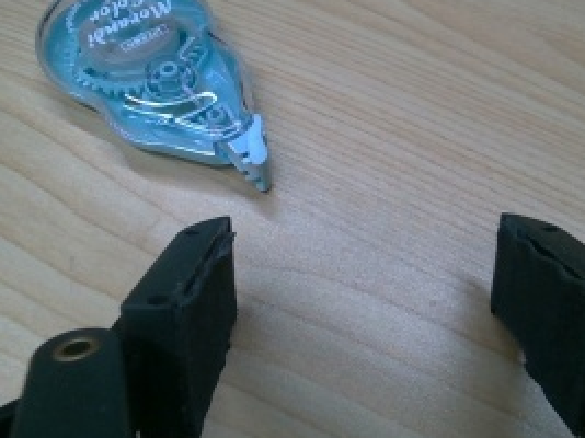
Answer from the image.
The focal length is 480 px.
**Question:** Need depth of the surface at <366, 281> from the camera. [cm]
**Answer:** 11.2 cm

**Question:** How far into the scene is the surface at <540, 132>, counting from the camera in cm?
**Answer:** 13.1 cm

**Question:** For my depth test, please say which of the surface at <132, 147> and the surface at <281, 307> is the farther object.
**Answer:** The surface at <132, 147>

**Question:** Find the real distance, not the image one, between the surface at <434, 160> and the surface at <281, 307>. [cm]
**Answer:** 5.8 cm

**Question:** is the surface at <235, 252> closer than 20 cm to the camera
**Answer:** Yep

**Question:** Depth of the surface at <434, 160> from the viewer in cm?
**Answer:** 12.8 cm

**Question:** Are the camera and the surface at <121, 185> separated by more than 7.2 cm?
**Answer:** Yep

